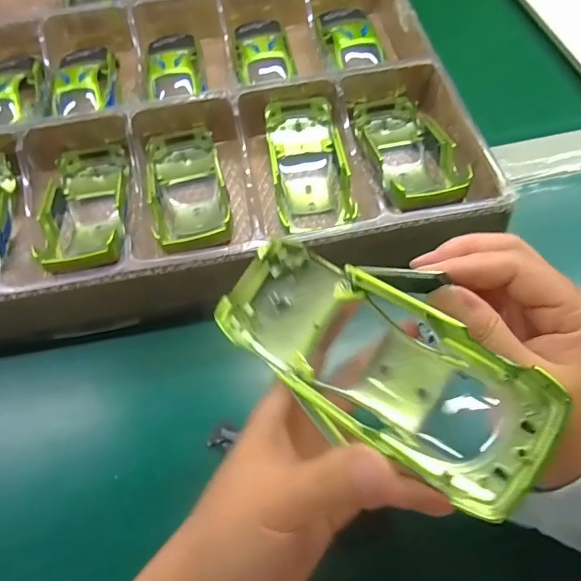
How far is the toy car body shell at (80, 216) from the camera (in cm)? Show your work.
Endpoints: (80, 150), (80, 270)
Physical size ~ 8.8 cm
Apparent size = 270 - 150 = 120 px
Focal length ~ 460 px
Depth = focal length * physical size / apparent size = 460 * 8.8 / 120 = 33.7 cm
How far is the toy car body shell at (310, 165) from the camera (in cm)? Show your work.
Endpoints: (299, 100), (321, 229)
Physical size ~ 9.9 cm
Apparent size = sqrt((321 - 299)**2 + (229 - 100)**2) = 131 px
Depth = focal length * physical size / apparent size = 460 * 9.9 / 131 = 34.8 cm
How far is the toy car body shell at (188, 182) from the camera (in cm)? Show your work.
Endpoints: (176, 133), (196, 249)
Physical size ~ 8.8 cm
Apparent size = sqrt((196 - 176)**2 + (249 - 133)**2) = 118 px
Depth = focal length * physical size / apparent size = 460 * 8.8 / 118 = 34.3 cm
